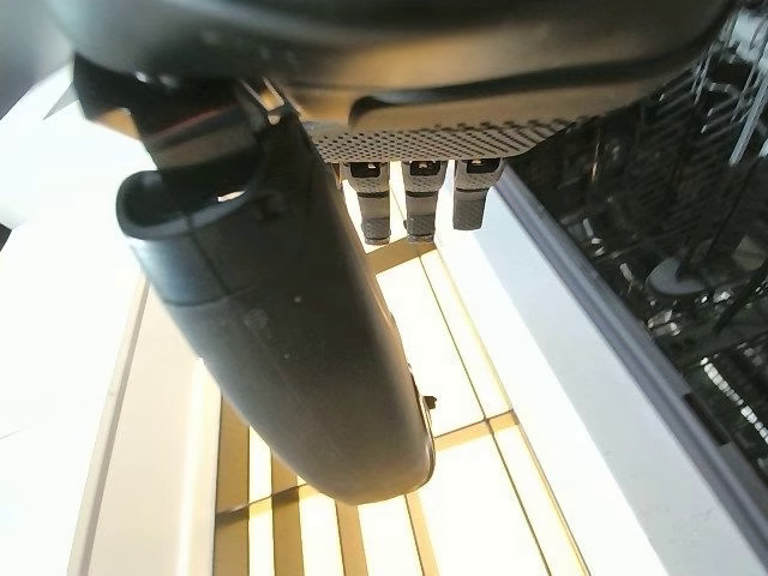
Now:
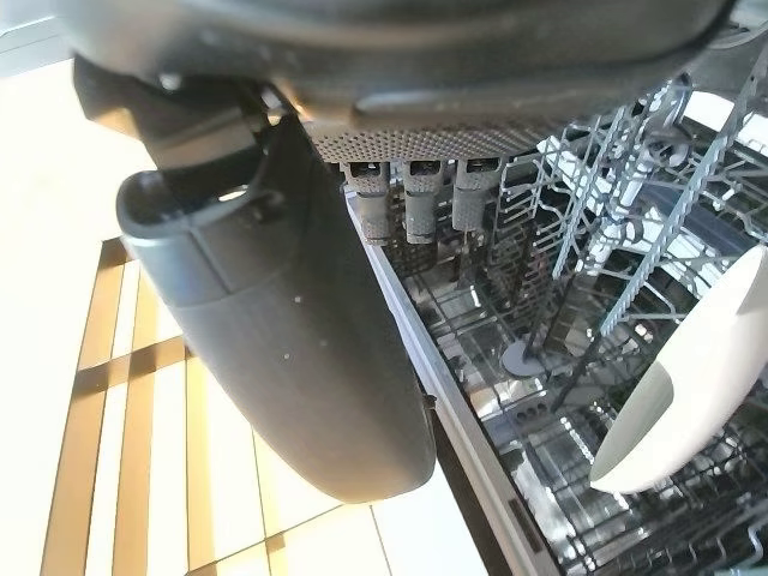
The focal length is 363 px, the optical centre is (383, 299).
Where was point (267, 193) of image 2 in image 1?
on the gripper
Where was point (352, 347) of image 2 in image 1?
on the gripper
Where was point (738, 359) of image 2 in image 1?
out of view
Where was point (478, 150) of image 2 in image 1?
on the gripper
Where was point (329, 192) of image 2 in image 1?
on the gripper
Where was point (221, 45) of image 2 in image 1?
on the gripper
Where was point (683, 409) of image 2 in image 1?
out of view
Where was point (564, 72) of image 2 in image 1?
on the gripper
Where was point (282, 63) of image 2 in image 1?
on the gripper
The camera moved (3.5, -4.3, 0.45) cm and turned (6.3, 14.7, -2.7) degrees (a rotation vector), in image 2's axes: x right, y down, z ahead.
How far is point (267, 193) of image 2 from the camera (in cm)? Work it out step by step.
Same point in image 1: it moves with the camera, so can't triangulate
Estimated depth: about 4.7 cm
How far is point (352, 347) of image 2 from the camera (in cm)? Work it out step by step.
Same point in image 1: it moves with the camera, so can't triangulate
Estimated depth: about 6.1 cm
